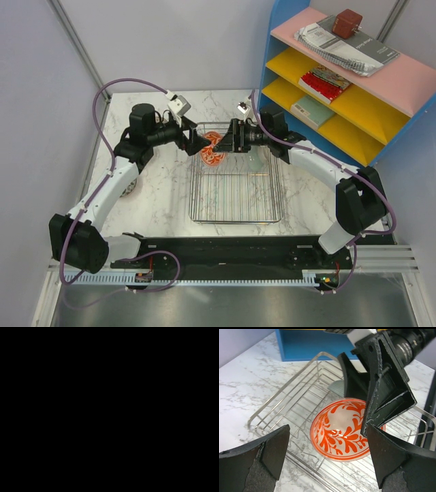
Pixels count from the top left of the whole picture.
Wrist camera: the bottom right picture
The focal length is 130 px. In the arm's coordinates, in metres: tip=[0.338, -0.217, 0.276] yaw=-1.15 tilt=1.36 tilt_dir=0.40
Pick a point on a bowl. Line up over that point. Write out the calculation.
Bowl: pixel (337, 442)
Spot straight below the gripper: (323, 445)
Offset right in the picture ≈ 0.025 m
Offset up in the picture ≈ 0.004 m
Picture right, in the arm's axes = (cos(yaw), sin(yaw)) = (cos(-1.15), sin(-1.15)) = (0.408, -0.913)
Picture up, in the arm's axes = (-sin(yaw), cos(yaw)) = (0.913, 0.408)
Move = offset right * picture right + offset up * picture up = 0.025 * (0.408, -0.913) + 0.004 * (0.913, 0.408) = (0.014, -0.021) m
Goal = tip + move = (0.338, -0.217) + (0.014, -0.021) = (0.352, -0.238) m
Distance to move = sqrt(0.014^2 + (-0.021)^2) = 0.025 m
Lined up already (within 0.02 m)? 0.025 >= 0.02, so no
